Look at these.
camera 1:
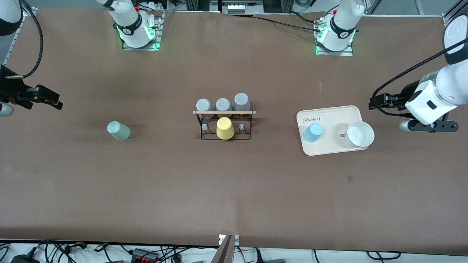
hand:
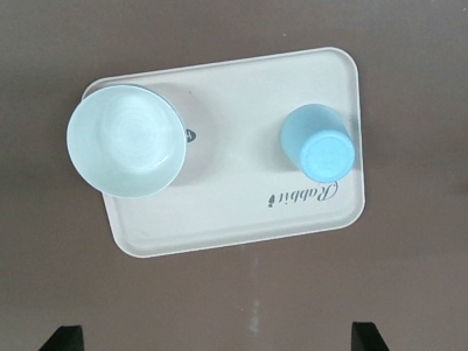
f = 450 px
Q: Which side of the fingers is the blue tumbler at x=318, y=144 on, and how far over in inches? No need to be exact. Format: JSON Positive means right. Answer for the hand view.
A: {"right_in": 3}
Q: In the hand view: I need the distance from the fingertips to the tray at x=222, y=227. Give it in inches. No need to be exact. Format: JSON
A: {"answer_in": 16}
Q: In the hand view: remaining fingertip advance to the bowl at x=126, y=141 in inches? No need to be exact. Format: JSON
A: {"answer_in": 14}
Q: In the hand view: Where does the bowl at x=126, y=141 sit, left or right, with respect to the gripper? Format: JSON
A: {"answer": "left"}
